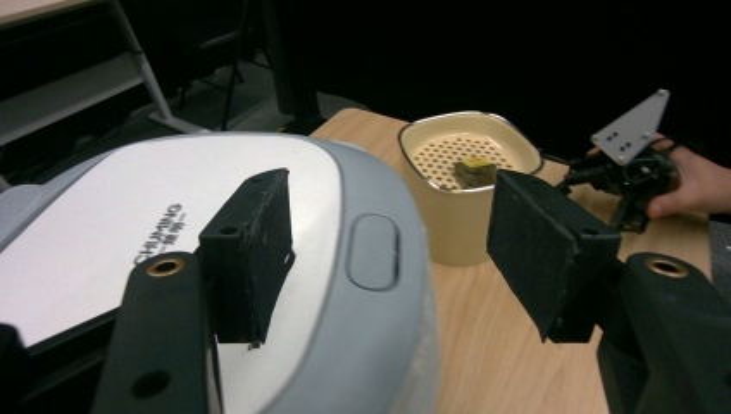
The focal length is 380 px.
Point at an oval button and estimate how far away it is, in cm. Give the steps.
Position in the image: (374, 250)
Endpoints: (349, 252), (397, 252)
Size in the image = 397 − 349 = 48 px
Actual size ≈ 2.0 cm
Distance from the camera = focal length × actual size / size in the image = 380 × 2.0 / 48 = 15.8 cm
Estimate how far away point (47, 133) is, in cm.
182.2
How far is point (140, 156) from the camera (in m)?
0.21
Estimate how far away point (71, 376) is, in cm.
6.1
